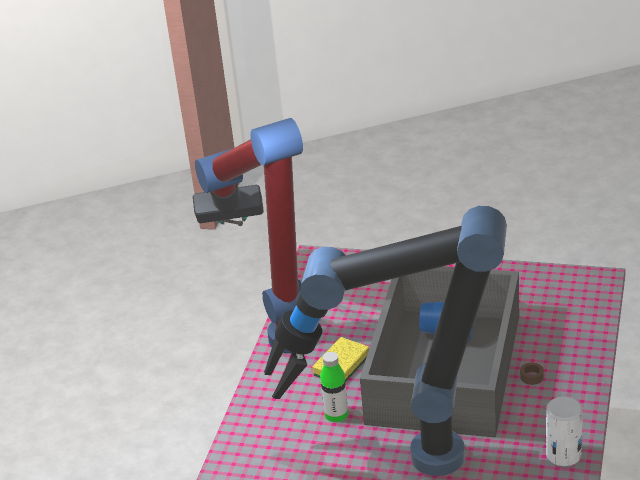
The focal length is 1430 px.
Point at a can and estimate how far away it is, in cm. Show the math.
Pixel: (564, 431)
Edge pixels: (564, 397), (564, 465)
Size in pixels = 465 − 397 = 68 px
Real size ≈ 13.1 cm
Distance = focal length × real size / size in pixels = 1430 × 13.1 / 68 = 275.5 cm
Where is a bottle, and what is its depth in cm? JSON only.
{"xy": [333, 388], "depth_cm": 279.0}
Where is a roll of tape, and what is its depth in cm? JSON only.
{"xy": [532, 378], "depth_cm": 287.2}
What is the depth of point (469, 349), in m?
2.985
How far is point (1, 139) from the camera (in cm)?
482.6
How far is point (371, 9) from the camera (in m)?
4.980
